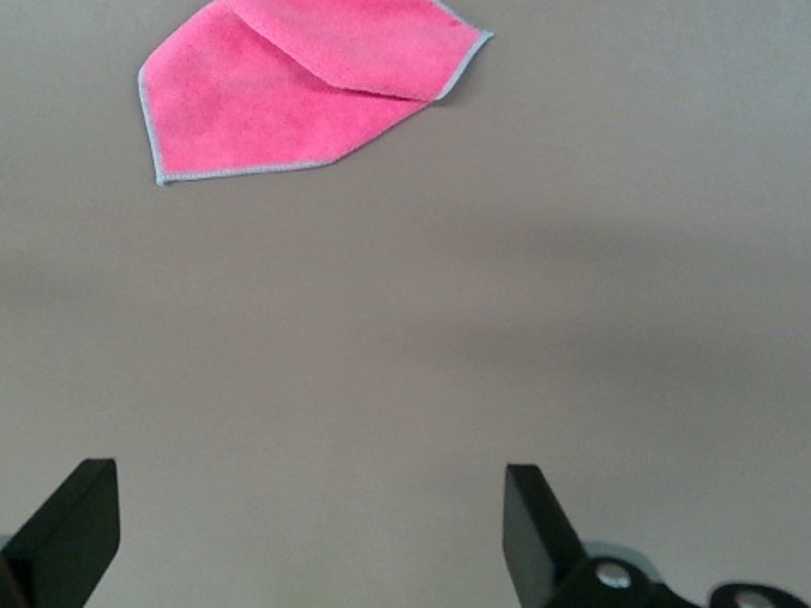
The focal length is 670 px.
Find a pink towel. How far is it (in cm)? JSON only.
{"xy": [297, 67], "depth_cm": 50.3}
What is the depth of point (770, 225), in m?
0.529
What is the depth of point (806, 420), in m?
0.557
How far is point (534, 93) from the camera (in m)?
0.514
